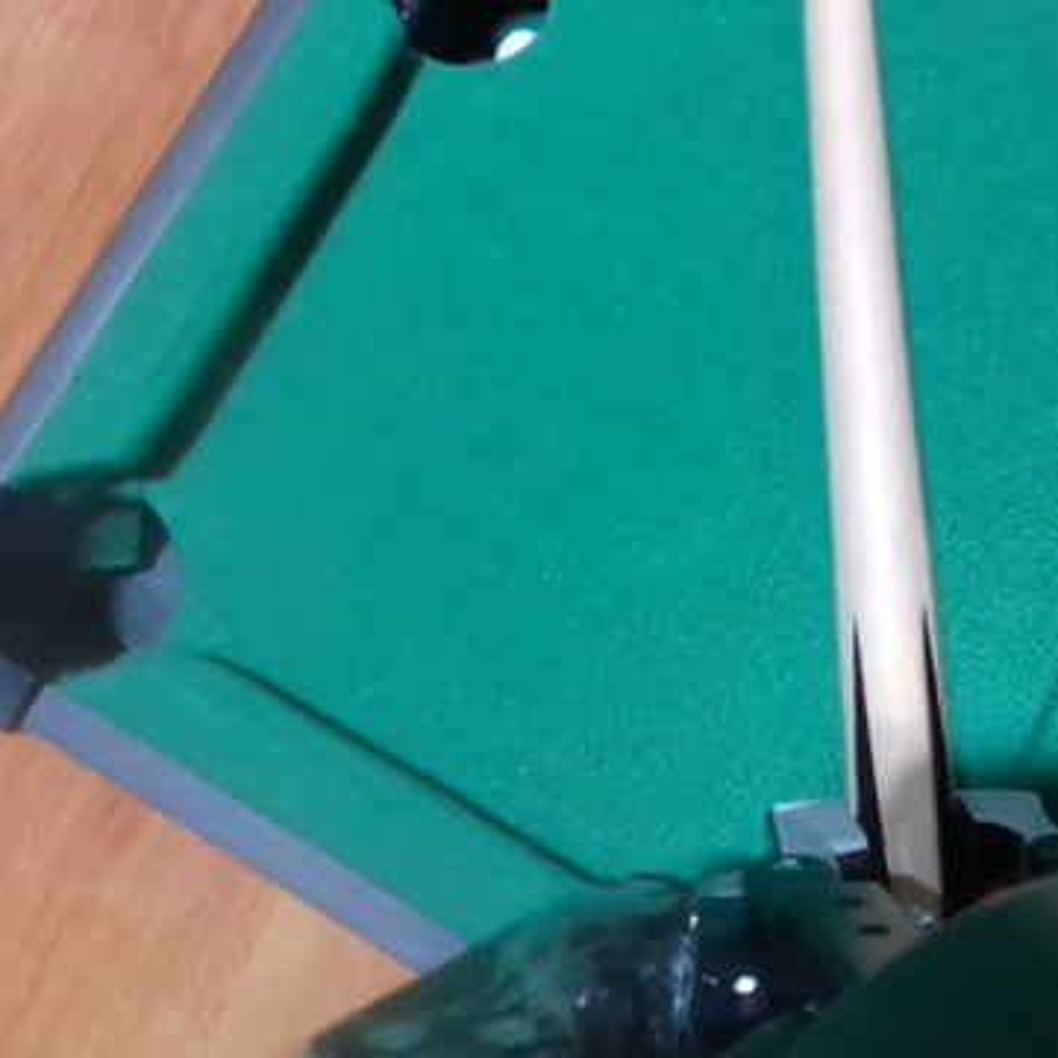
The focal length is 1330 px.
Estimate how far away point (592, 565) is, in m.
0.267
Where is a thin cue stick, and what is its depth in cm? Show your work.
Pixel: (900, 780)
Edges: (829, 460), (917, 454)
Apparent span = √((917 - 829)² + (460 - 454)²) = 88 px
Physical span ≈ 1.2 cm
Distance from the camera = focal length · physical span / apparent span = 1330 · 1.2 / 88 = 18.1 cm
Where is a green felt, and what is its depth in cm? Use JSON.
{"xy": [495, 671], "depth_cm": 26.4}
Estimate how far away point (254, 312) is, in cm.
26.8
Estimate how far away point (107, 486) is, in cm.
26.6
